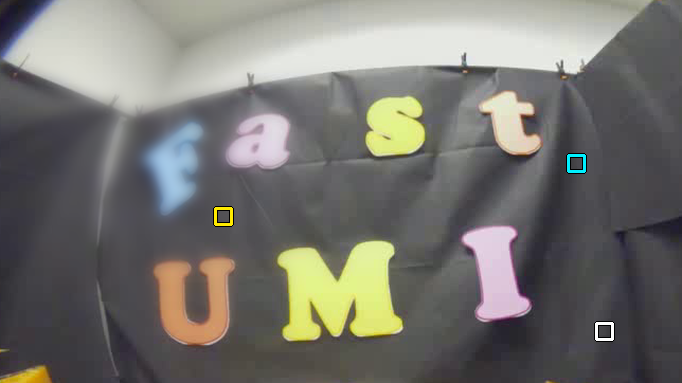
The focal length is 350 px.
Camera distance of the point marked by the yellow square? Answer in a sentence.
The distance from the camera to the point marked by the yellow square is 111.7 cm.

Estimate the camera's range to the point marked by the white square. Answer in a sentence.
In camera coordinates, the point marked by the white square has a depth of 70.0 cm.

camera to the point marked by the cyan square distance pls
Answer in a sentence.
The camera sees the point marked by the cyan square at a depth of 100.0 cm.

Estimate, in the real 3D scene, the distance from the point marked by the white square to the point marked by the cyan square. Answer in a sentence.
The straight-line distance between the point marked by the white square and the point marked by the cyan square is 68.2 cm.

